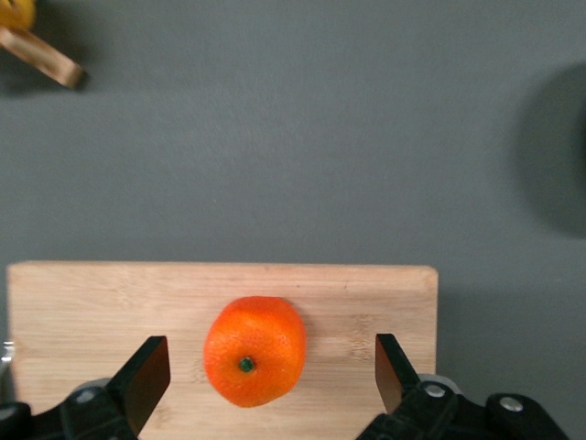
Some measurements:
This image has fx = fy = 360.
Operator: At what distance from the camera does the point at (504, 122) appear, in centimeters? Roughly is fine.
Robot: about 27 cm
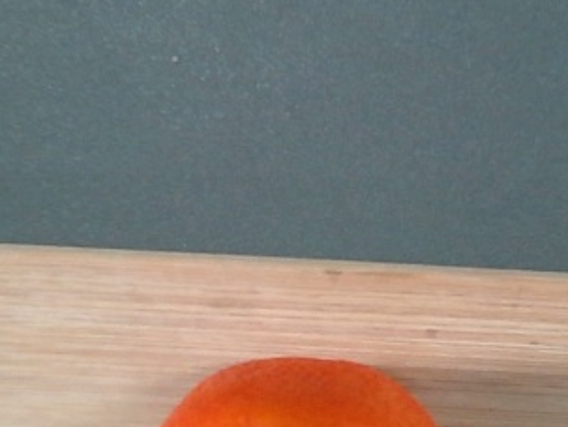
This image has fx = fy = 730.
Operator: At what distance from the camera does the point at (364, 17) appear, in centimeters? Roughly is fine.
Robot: about 19 cm
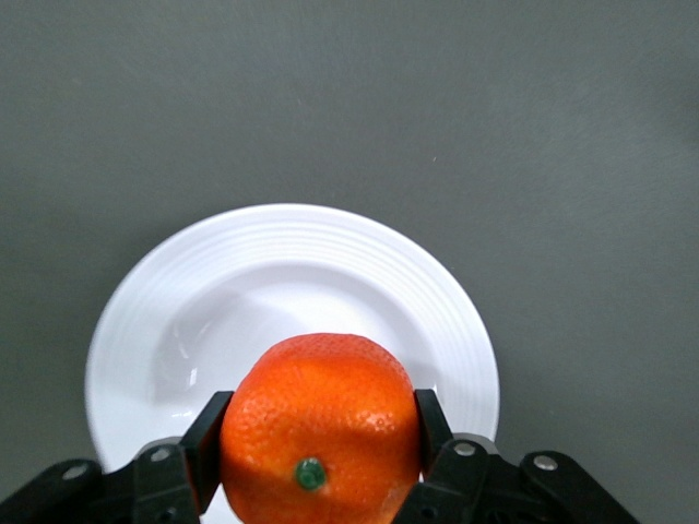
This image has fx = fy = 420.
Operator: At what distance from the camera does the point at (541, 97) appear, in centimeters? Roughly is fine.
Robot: about 23 cm
